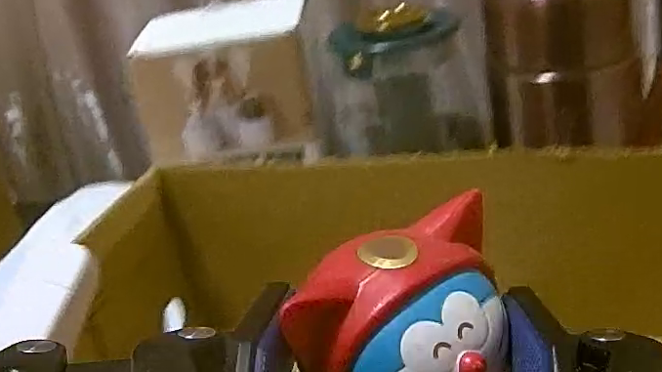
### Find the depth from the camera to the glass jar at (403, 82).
0.523 meters

